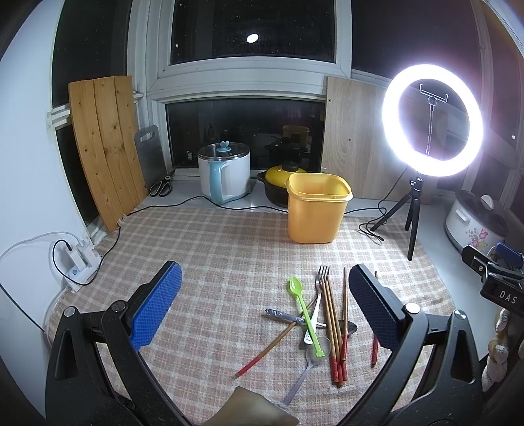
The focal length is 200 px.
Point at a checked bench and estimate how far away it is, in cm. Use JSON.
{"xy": [229, 255], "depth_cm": 44.0}
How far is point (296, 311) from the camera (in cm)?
32.5
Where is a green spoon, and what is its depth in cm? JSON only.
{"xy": [304, 314], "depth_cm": 30.8}
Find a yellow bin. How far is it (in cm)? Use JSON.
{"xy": [316, 213], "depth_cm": 41.8}
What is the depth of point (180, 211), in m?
0.577
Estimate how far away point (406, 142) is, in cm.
36.2
